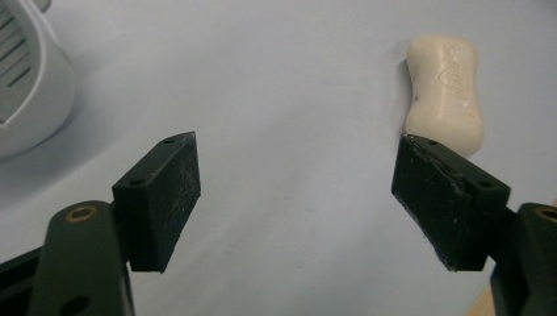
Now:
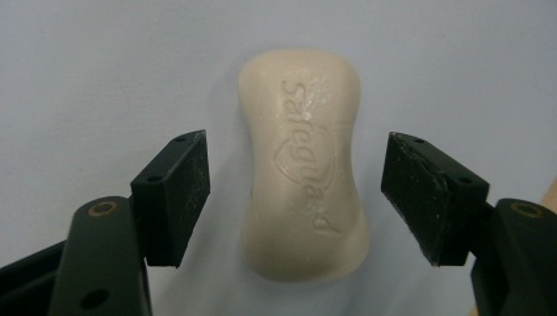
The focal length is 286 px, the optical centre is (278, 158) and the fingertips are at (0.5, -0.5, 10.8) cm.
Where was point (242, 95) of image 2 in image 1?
[414, 49]
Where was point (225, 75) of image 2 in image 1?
[390, 49]
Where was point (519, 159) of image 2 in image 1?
out of view
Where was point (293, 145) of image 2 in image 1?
[449, 72]
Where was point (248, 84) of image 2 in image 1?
[419, 45]
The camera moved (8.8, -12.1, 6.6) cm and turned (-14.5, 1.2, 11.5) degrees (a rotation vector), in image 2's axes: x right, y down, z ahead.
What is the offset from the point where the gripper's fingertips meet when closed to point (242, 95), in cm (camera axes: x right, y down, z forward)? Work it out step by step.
In image 1: (414, 49)
Lens distortion: small
Corrected for the turn = (414, 49) rotated by (14.5, -1.2, -11.5) degrees = (392, -73)
Shift in y = -73 − 95 = -168 px
Pixels from centre = -73 − 158 = -231 px
Depth = (focal length × move down − pixels from centre × move ahead) / shift = (286 × (-12.1) − (-231) × 6.6) / (-168) = (-3460.6 − (-1524.6)) / (-168) = -1936 / (-168) = 11.5 cm
Right of the camera = (x − centre x) × depth / focal length = (242 − 278) × 11.5 / 286 = -1.4 cm
Down from the camera = (y − centre y) × depth / focal length = (95 − 158) × 11.5 / 286 = -2.5 cm
From the fingertips = (right, down, depth) − fingertips = (-1.4, -2.5, 11.5) − (0.5, -0.5, 10.8) = (-1.9, -2.0, 0.7) cm
Between the fingers? maybe
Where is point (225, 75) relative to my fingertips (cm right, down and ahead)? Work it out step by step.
In image 1: (390, 49)
Lens distortion: small
Corrected for the turn = (390, 49) rotated by (14.5, -1.2, -11.5) degrees = (365, -67)
Shift in y = -67 − 75 = -142 px
Pixels from centre = -67 − 158 = -225 px
Depth = (focal length × move down − pixels from centre × move ahead) / shift = (286 × (-12.1) − (-225) × 6.6) / (-142) = (-3460.6 − (-1485)) / (-142) = -1975.6 / (-142) = 13.9 cm
Right of the camera = (x − centre x) × depth / focal length = (225 − 278) × 13.9 / 286 = -2.6 cm
Down from the camera = (y − centre y) × depth / focal length = (75 − 158) × 13.9 / 286 = -4.0 cm
From the fingertips = (right, down, depth) − fingertips = (-2.6, -4.0, 13.9) − (0.5, -0.5, 10.8) = (-3.1, -3.5, 3.1) cm
Between the fingers? no
